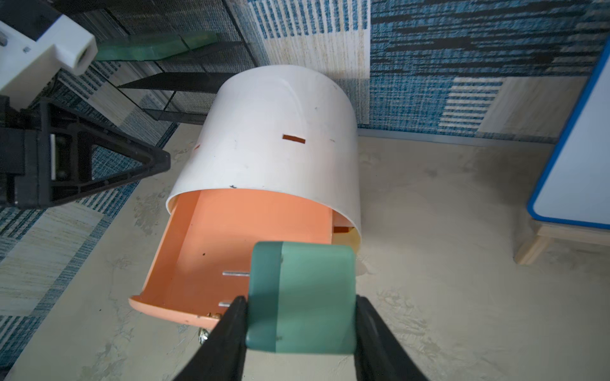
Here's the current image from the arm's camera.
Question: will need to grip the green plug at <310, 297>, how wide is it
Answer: 1.6 inches.

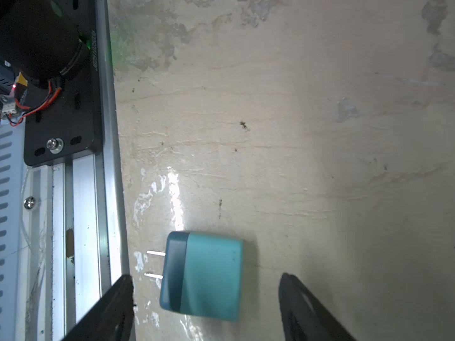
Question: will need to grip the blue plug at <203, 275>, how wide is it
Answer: 1.8 inches.

